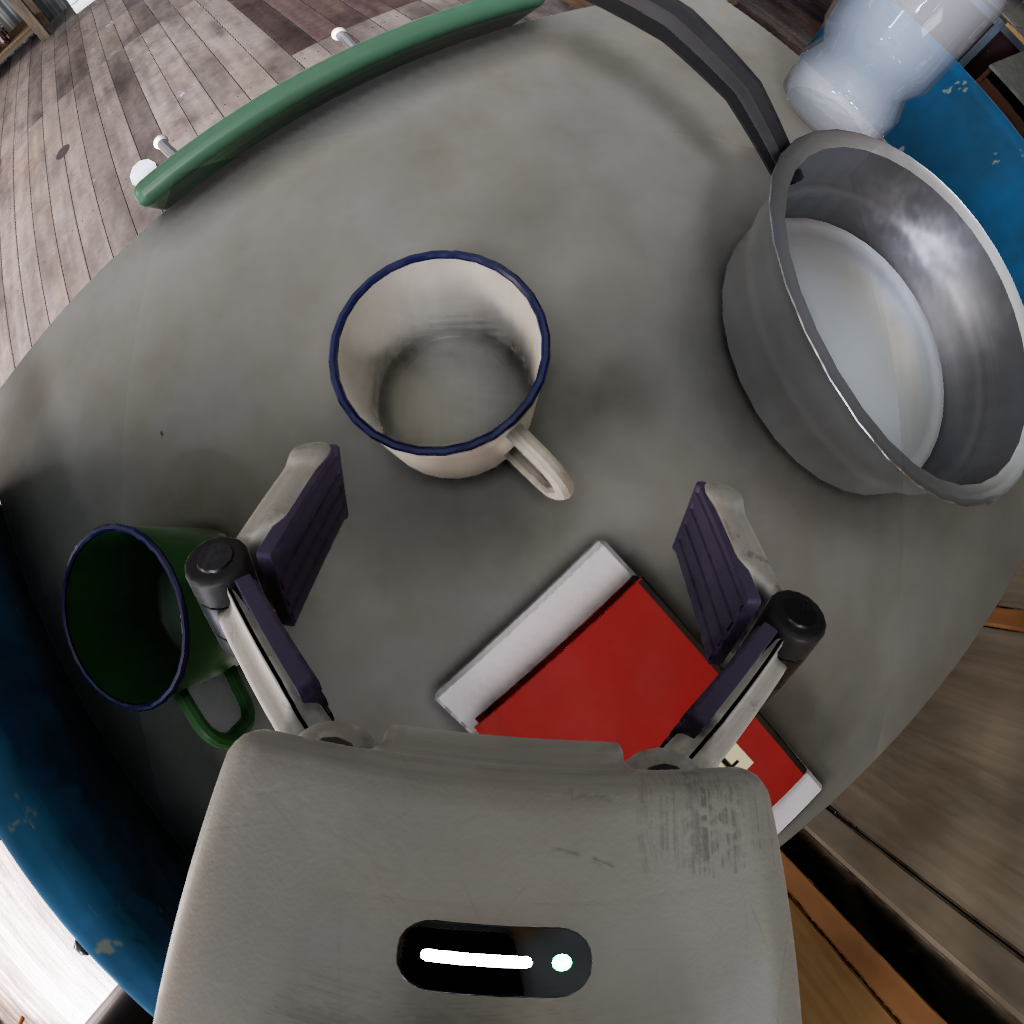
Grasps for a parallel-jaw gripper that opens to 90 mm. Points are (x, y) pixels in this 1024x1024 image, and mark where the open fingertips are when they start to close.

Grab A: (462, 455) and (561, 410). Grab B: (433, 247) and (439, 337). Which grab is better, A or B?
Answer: B

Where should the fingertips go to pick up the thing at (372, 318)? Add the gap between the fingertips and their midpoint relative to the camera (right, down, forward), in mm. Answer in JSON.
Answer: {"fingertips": [[465, 410], [476, 502]], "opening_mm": 39, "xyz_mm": [-17, -23, 205]}

